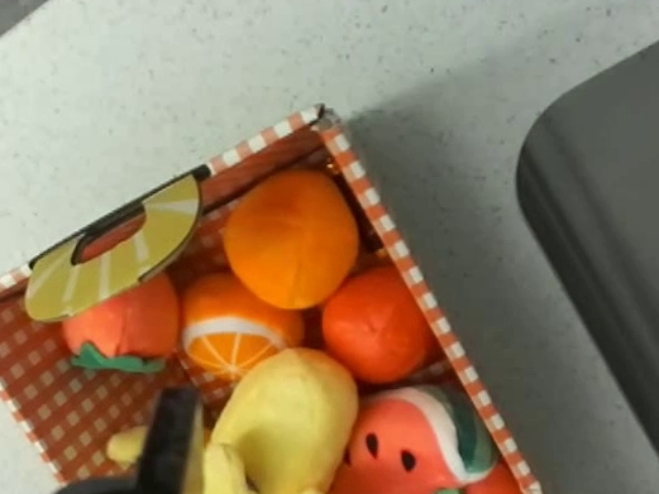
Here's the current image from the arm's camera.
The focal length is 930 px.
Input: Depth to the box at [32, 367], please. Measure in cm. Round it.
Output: About 38 cm.
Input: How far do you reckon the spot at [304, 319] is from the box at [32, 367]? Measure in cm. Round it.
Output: Around 12 cm.
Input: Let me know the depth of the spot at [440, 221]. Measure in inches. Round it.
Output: About 16 in from the camera.
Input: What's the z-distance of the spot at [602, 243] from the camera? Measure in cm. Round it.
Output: Roughly 41 cm from the viewpoint.
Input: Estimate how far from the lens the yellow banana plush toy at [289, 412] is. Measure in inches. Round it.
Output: 15 in.
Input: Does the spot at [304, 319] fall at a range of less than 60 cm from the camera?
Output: Yes.
